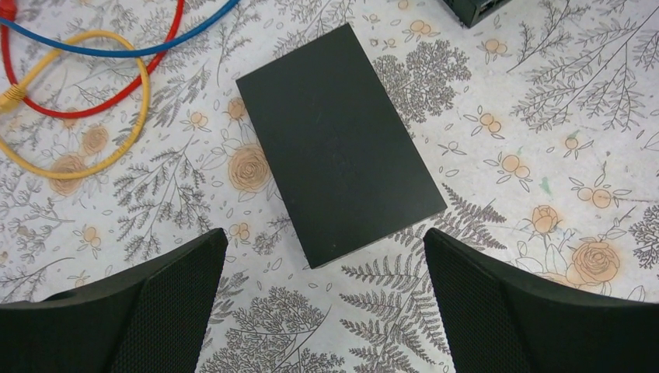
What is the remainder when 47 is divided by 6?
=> The remainder is 5.
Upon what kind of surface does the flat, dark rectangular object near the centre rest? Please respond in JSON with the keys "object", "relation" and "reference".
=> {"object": "dark rectangular object", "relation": "on", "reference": "floral-patterned surface"}
Hey, how wide's the flat black box at 338,144?
=> Around 0.098 meters
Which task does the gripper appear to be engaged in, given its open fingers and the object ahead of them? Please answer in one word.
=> Grasping
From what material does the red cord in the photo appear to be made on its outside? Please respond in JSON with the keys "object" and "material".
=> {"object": "red cord", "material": "plastic"}
